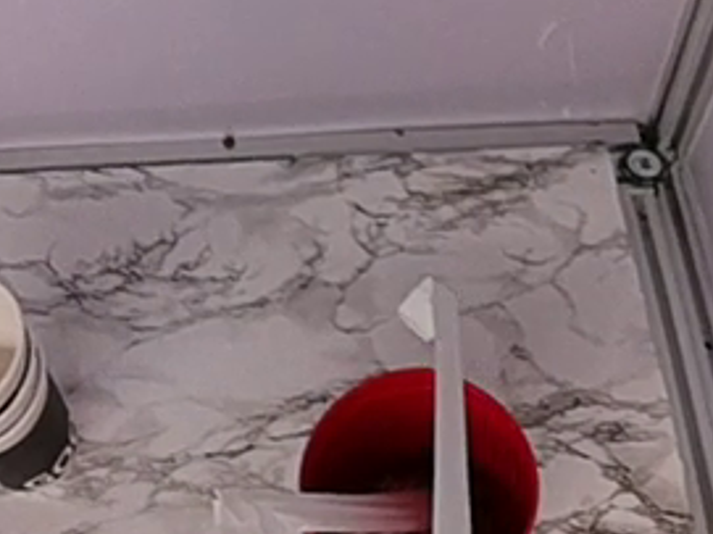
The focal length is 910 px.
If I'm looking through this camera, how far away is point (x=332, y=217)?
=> 0.638 m or so.
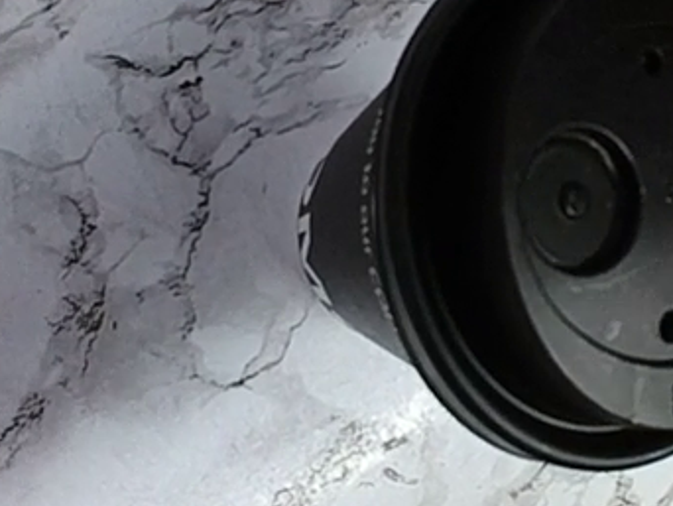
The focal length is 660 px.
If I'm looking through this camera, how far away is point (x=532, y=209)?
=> 0.079 m or so.
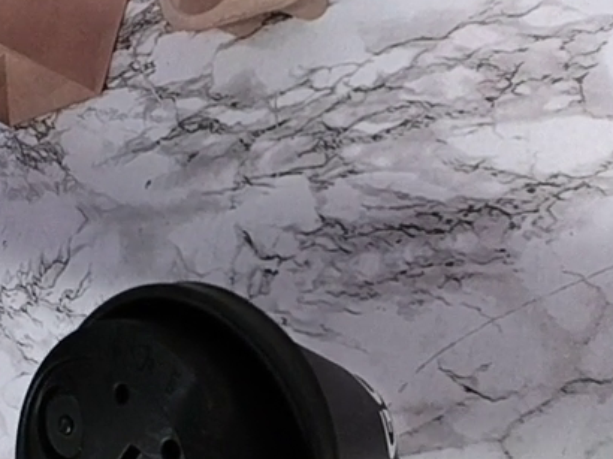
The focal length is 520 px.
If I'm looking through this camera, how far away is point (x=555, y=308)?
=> 0.178 m or so.
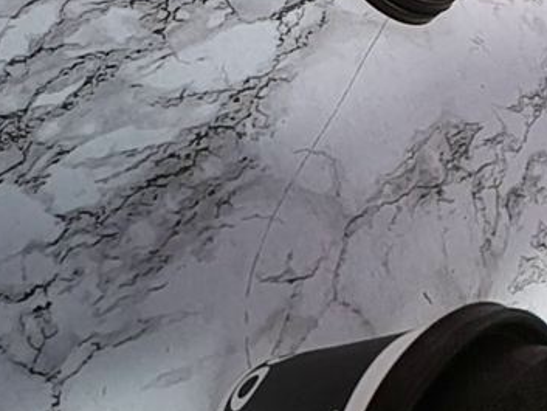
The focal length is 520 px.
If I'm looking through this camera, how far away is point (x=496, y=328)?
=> 0.107 m or so.
